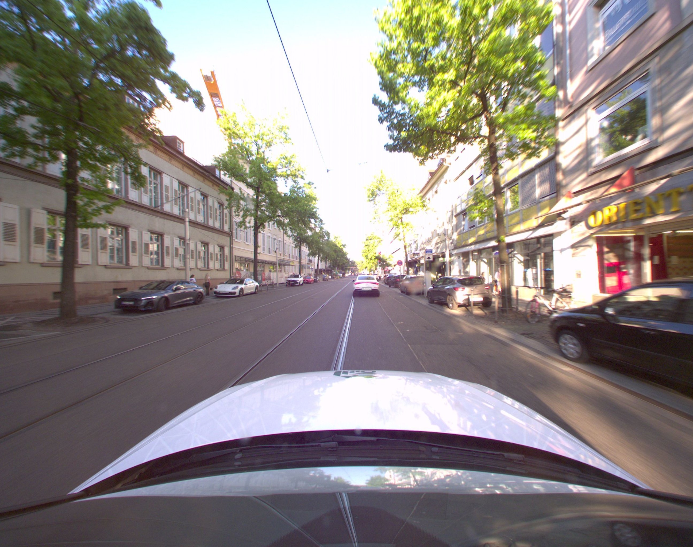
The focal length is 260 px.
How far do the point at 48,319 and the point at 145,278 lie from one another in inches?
313

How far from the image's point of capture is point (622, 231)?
31.9ft

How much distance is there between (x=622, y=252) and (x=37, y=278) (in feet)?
79.7

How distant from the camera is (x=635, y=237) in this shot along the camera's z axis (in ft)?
32.0

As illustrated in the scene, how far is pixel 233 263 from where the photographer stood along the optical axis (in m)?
29.6

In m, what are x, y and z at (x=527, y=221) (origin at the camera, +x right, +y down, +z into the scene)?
(9.00, -2.53, 13.26)

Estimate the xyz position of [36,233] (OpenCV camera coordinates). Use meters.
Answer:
(-13.97, -1.69, 11.50)

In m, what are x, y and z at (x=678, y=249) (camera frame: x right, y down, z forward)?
(12.28, -0.85, 9.72)

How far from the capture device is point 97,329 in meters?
8.38

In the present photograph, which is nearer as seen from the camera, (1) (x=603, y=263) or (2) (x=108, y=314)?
(1) (x=603, y=263)

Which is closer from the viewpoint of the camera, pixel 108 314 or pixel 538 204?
pixel 108 314

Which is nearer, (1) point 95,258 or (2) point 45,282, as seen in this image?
(2) point 45,282

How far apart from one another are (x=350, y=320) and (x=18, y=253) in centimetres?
1436

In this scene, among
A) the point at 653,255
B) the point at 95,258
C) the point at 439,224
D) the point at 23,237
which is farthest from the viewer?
the point at 439,224

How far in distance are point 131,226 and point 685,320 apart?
22546 millimetres

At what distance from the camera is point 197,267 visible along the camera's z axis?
22.9 m

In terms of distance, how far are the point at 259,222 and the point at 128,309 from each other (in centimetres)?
1488

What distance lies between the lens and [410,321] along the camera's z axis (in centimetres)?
833

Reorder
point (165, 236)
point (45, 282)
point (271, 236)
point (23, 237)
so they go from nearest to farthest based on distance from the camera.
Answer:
point (23, 237)
point (45, 282)
point (165, 236)
point (271, 236)

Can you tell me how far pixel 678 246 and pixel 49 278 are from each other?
2639cm

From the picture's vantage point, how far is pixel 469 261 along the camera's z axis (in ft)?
66.8

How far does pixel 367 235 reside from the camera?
7972 centimetres

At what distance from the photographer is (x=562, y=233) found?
11.0 m
